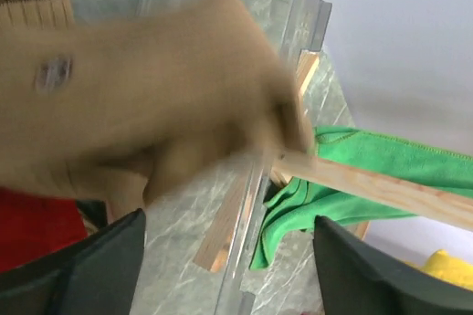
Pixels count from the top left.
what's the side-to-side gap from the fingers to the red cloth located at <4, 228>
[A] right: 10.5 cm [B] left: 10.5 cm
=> [B] left: 10.5 cm
